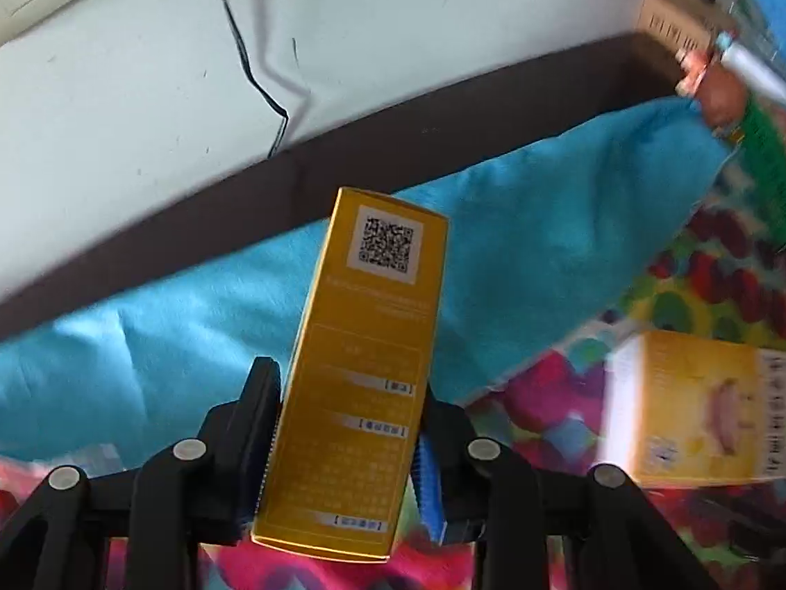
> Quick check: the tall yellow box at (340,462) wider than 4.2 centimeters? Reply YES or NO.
NO.
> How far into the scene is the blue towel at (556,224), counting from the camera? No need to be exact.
16 centimeters.
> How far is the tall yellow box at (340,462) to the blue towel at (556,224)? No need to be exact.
14 centimeters.
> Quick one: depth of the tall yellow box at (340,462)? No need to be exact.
8 centimeters.
